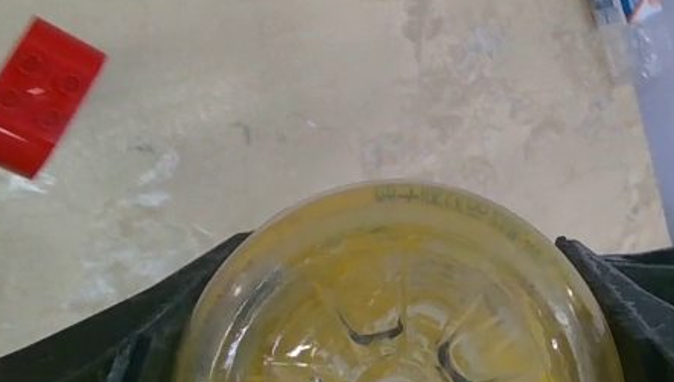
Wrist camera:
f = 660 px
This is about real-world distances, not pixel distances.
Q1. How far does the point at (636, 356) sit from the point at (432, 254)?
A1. Approx. 3.4 centimetres.

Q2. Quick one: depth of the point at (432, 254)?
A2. Approx. 10.5 centimetres.

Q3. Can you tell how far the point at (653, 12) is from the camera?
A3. Approx. 64.1 centimetres.

